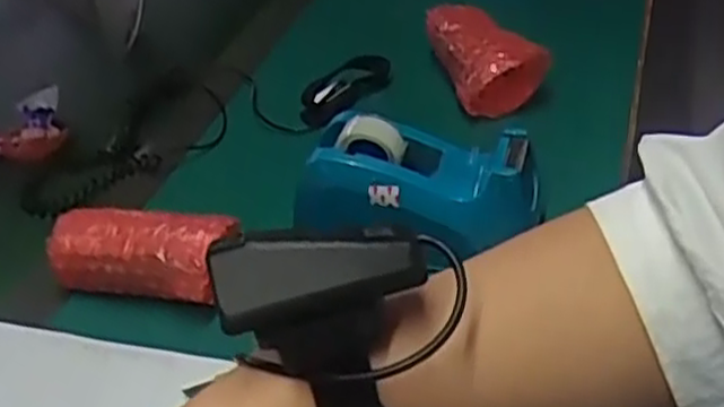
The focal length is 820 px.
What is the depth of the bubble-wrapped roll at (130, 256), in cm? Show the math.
Edge pixels: (59, 216), (236, 234)
Physical size ~ 10.2 cm
Size in the image = sqrt((236 - 59)**2 + (234 - 216)**2) = 178 px
Distance from the camera = focal length * physical size / size in the image = 820 * 10.2 / 178 = 47.0 cm
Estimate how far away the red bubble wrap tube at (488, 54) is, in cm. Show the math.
Edge pixels: (436, 56), (551, 56)
Physical size ~ 8.7 cm
Size in the image = 551 - 436 = 115 px
Distance from the camera = focal length * physical size / size in the image = 820 * 8.7 / 115 = 62.0 cm
